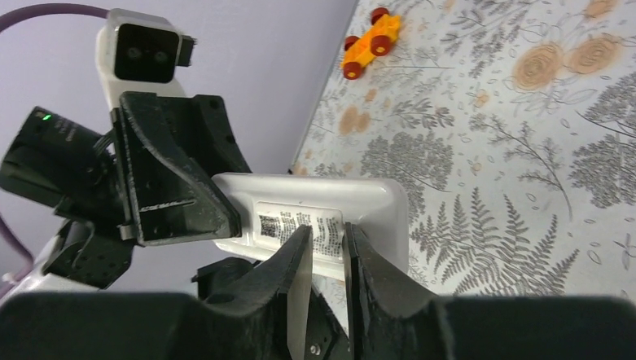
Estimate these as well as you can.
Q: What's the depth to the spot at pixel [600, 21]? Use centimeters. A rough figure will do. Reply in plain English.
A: The depth of the spot at pixel [600, 21] is 25cm.
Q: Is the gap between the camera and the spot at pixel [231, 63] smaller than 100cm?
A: yes
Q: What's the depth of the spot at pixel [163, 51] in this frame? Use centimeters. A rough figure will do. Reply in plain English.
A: In camera coordinates, the spot at pixel [163, 51] has a depth of 26cm.
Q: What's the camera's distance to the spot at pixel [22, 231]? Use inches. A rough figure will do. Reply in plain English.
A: In camera coordinates, the spot at pixel [22, 231] has a depth of 25in.
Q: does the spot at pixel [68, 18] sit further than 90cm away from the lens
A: no
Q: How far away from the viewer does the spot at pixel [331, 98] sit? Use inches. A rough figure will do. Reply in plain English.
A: Measured from the camera, the spot at pixel [331, 98] is 23in away.
